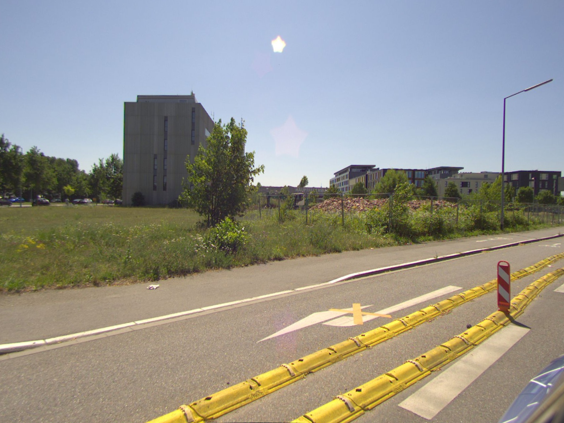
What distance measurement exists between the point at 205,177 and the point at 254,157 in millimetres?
2574

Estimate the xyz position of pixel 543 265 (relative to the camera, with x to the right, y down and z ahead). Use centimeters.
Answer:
(690, 137, 975)

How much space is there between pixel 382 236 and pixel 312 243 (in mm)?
3651

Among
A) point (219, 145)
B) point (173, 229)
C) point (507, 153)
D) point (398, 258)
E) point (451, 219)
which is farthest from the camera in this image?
point (507, 153)

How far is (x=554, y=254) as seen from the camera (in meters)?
12.8

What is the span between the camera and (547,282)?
7375 millimetres

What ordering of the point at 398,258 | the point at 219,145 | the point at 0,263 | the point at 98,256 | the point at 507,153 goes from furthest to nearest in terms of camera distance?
the point at 507,153 → the point at 219,145 → the point at 398,258 → the point at 98,256 → the point at 0,263

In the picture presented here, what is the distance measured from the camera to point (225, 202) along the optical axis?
52.7 feet

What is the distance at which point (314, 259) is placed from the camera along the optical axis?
30.9ft

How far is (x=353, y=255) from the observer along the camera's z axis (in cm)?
1043

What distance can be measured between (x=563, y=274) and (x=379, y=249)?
4693 millimetres

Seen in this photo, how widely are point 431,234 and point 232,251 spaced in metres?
11.6

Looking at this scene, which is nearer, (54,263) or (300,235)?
(54,263)

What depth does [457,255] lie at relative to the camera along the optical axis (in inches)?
455

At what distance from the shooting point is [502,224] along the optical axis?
24.2 m

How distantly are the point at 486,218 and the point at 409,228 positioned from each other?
8945mm

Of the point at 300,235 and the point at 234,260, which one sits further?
the point at 300,235

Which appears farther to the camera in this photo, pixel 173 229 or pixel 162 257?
pixel 173 229

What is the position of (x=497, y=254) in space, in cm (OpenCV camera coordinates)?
(729, 139, 1235)

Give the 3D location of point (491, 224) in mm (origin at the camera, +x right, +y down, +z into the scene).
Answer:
(12948, 768, 22536)

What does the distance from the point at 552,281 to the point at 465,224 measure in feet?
43.2

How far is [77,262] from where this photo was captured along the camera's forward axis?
699cm

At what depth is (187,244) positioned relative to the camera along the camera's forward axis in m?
8.24
